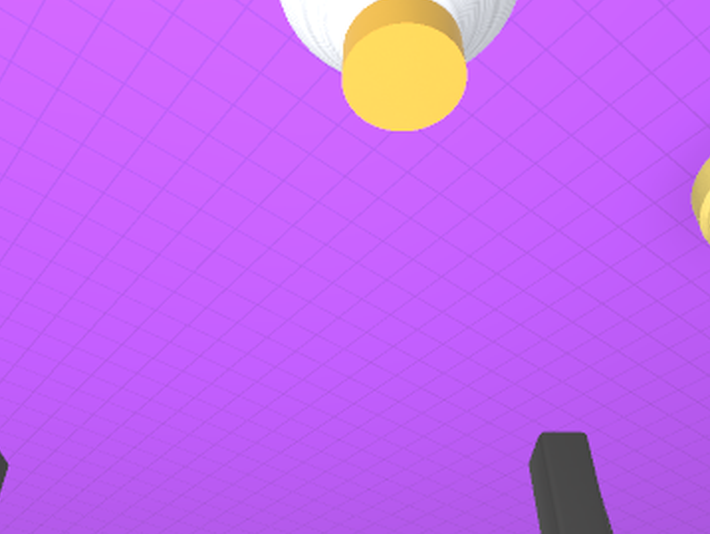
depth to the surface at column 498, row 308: 0.51m
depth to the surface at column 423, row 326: 0.52m
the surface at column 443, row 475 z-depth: 0.67m
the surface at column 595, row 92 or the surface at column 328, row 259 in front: the surface at column 595, row 92
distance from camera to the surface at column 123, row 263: 0.48m
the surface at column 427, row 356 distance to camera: 0.55m
